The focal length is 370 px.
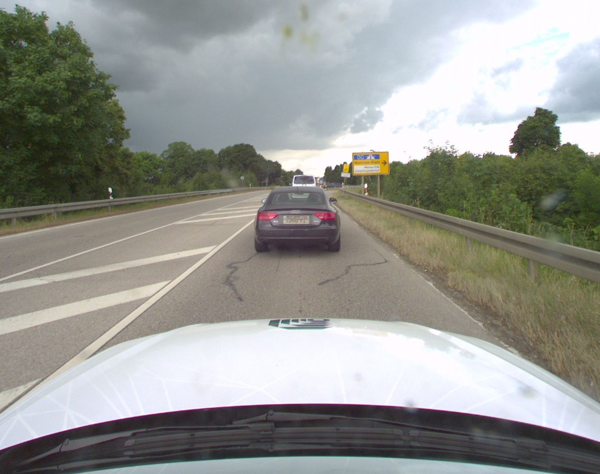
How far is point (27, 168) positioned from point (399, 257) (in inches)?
623

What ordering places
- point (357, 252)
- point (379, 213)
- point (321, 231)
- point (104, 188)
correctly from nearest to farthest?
point (321, 231)
point (357, 252)
point (379, 213)
point (104, 188)

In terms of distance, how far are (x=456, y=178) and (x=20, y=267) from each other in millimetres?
13681

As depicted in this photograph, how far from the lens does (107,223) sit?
45.6 ft

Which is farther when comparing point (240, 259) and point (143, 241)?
point (143, 241)

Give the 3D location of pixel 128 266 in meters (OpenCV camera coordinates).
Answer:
(-3.11, 0.50, 6.86)

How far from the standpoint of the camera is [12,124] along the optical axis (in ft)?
46.0

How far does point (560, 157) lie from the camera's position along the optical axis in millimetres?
24023

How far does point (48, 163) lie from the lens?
1817 cm

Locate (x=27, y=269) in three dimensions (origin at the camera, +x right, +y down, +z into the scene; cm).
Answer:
(-483, 54, 669)

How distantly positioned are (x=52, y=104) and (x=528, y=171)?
83.2ft

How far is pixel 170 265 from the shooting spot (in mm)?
6985

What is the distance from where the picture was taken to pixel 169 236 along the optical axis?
34.1 feet

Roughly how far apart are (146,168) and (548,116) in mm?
70123

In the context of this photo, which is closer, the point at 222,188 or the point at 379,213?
the point at 379,213

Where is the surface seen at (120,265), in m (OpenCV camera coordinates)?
(-3.31, 0.49, 6.96)

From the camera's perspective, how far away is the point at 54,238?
33.7ft

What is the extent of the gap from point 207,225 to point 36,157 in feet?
32.0

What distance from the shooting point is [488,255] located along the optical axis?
606cm

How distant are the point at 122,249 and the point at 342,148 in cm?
1829

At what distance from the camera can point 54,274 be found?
6.29 m

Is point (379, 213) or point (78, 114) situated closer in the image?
point (379, 213)

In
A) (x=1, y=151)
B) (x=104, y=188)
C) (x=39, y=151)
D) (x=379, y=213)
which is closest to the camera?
(x=379, y=213)
